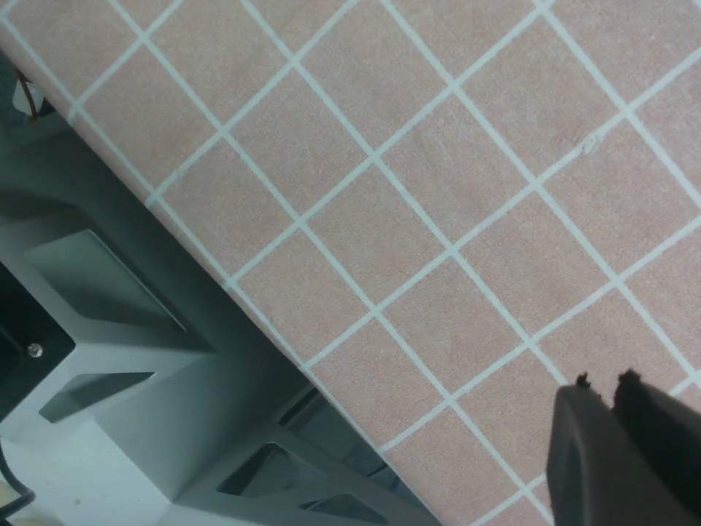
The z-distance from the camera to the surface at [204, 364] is 53 cm.
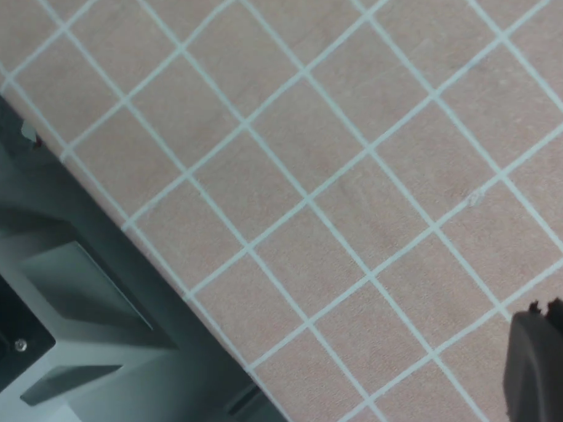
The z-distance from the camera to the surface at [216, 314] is 29 cm.
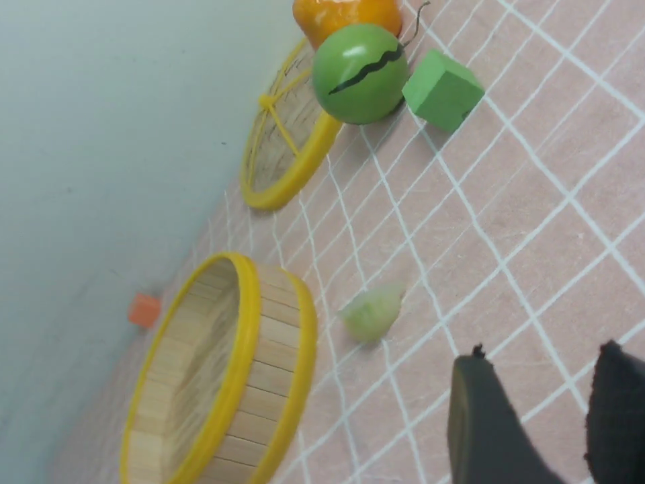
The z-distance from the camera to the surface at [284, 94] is 68 cm.
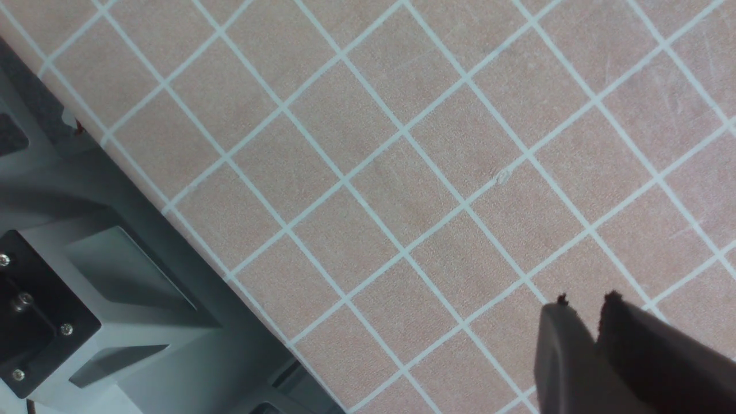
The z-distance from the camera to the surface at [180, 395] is 48 cm.
